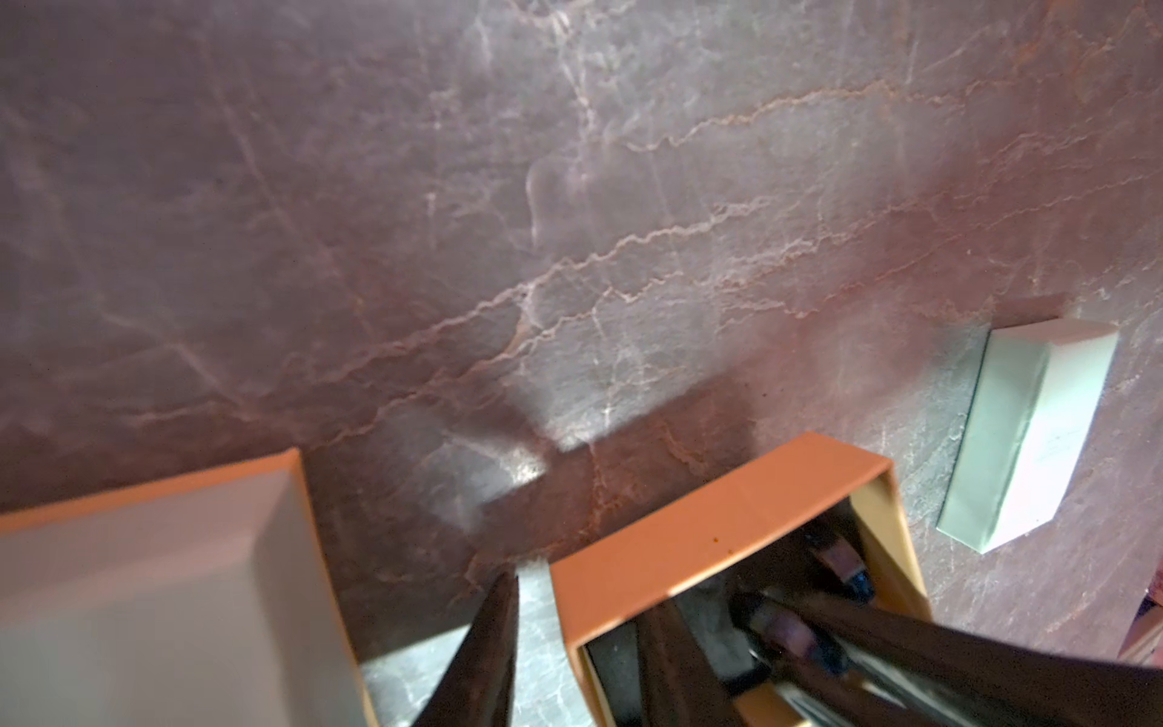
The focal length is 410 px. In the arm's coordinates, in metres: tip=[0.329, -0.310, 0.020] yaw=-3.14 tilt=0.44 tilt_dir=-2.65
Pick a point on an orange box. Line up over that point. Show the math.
Orange box: pixel (644, 564)
Going straight down, the gripper lands at: (566, 569)
Offset right in the picture ≈ 0.011 m
Offset up in the picture ≈ 0.012 m
Picture right, in the arm's axes = (cos(yaw), sin(yaw)) = (cos(-3.14), sin(-3.14)) = (-1.000, -0.002)
Picture up, in the arm's axes = (-sin(yaw), cos(yaw)) = (0.002, -1.000)
Move = offset right * picture right + offset up * picture up = 0.011 * (-1.000, -0.002) + 0.012 * (0.002, -1.000) = (-0.011, -0.012) m
Goal = tip + move = (0.329, -0.310) + (-0.011, -0.012) = (0.318, -0.322) m
Distance to move = sqrt((-0.011)^2 + (-0.012)^2) = 0.016 m
Already lined up (within 0.02 m)? 0.016 < 0.02, so yes
